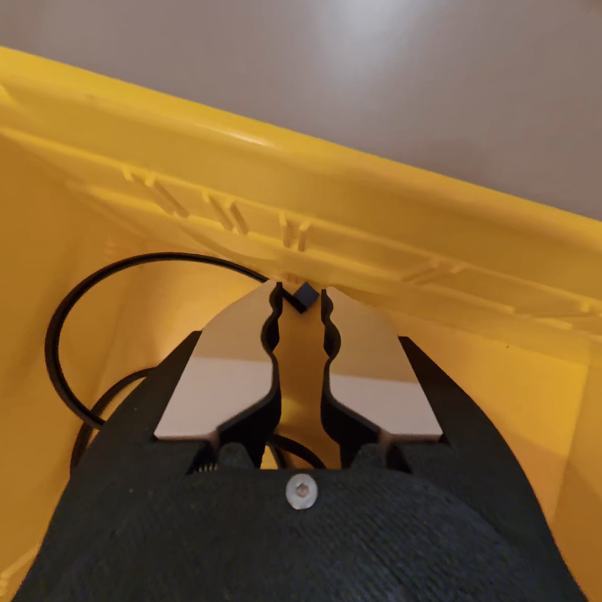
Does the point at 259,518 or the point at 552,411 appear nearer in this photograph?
the point at 259,518

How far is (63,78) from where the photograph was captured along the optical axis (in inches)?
2.09

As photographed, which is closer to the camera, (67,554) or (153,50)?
(67,554)

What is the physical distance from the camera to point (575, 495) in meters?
0.14

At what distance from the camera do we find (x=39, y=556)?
0.05m

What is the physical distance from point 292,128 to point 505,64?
136 mm

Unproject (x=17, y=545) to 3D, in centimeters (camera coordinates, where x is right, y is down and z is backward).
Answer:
(-12.4, 10.7, -11.8)

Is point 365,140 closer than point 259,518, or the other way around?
point 259,518

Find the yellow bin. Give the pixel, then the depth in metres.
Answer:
(385,209), 0.062 metres

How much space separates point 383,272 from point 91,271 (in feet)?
0.43

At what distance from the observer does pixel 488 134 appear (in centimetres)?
16.2

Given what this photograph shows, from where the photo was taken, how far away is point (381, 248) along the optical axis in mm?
81

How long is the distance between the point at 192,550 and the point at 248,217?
7.9cm

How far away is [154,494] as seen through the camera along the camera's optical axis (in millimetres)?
51

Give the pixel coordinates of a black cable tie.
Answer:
(303, 296)

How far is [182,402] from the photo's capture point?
0.233ft

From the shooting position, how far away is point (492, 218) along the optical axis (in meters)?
0.05

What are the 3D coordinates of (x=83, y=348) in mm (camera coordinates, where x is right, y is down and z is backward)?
(-107, 23, -134)

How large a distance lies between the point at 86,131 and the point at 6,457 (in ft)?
0.43
